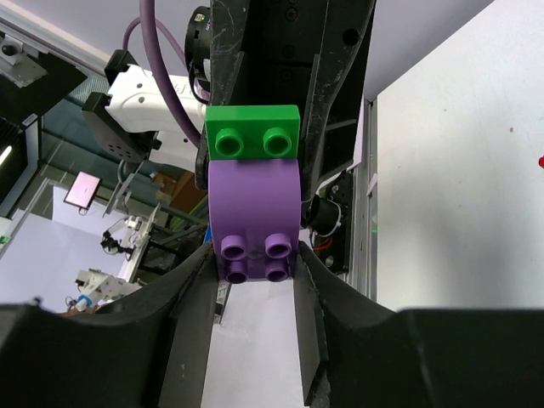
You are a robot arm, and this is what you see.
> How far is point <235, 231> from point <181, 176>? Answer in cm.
430.7 centimeters
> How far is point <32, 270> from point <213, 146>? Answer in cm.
358.1 centimeters
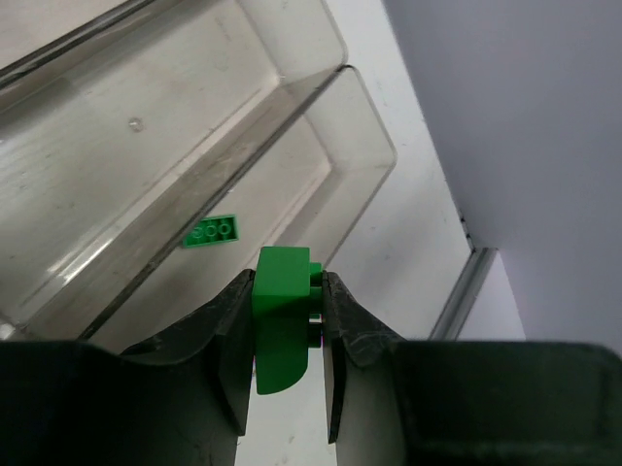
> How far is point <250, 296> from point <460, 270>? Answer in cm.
43.4 centimeters
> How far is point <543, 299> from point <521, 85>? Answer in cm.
34.6 centimeters
